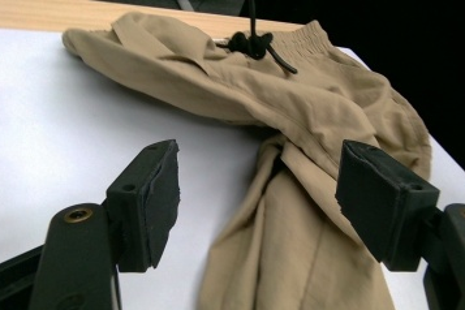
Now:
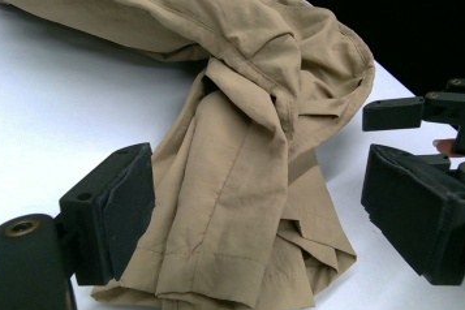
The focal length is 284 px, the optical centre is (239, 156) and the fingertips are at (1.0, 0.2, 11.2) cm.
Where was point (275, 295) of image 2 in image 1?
out of view
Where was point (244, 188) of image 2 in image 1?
[329, 303]
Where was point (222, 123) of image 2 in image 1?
[299, 218]
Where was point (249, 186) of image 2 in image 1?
[335, 303]
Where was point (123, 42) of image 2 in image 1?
[198, 112]
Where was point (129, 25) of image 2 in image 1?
[212, 103]
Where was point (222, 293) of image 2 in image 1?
out of view
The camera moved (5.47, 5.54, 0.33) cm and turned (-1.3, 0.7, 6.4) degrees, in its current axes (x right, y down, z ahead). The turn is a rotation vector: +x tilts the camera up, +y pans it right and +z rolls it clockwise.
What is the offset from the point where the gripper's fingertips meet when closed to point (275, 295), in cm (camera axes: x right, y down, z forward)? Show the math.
Same point in image 1: out of view, so can't triangulate
Depth ≈ 17.5 cm
Right of the camera = (x − centre x) × depth / focal length = (275 − 239) × 17.5 / 284 = 2.2 cm
Down from the camera = (y − centre y) × depth / focal length = (295 − 156) × 17.5 / 284 = 8.6 cm
From the fingertips = (right, down, depth) − fingertips = (2.2, 8.6, 17.5) − (1.0, 0.2, 11.2) = (1.2, 8.4, 6.3) cm
Between the fingers? no
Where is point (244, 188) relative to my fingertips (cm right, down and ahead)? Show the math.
Same point in image 1: (329, 303)
Lens distortion: small
Corrected for the turn = (329, 303) rotated by (1.3, -0.7, -6.4) degrees = (339, 284)
Disparity in y = 284 − 188 = 96 px
Pixels from centre = 284 − 156 = 128 px
Depth = (focal length × move down − pixels from centre × move ahead) / disparity = (284 × 5.54 − 128 × 0.33) / 96 = (1573.36 − 42.24) / 96 = 1531.12 / 96 = 15.9 cm
Right of the camera = (x − centre x) × depth / focal length = (244 − 239) × 15.9 / 284 = 0.3 cm
Down from the camera = (y − centre y) × depth / focal length = (188 − 156) × 15.9 / 284 = 1.8 cm
From the fingertips = (right, down, depth) − fingertips = (0.3, 1.8, 15.9) − (1.0, 0.2, 11.2) = (-0.7, 1.6, 4.7) cm
Between the fingers? no
